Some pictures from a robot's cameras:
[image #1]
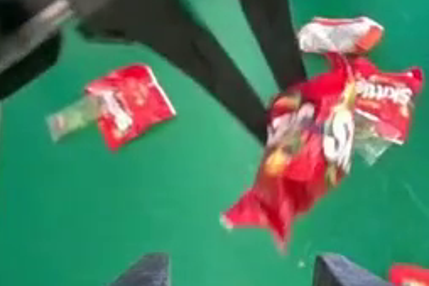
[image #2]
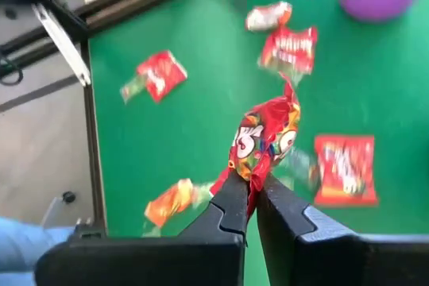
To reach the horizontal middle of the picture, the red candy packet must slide left.
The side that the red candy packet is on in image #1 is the left.
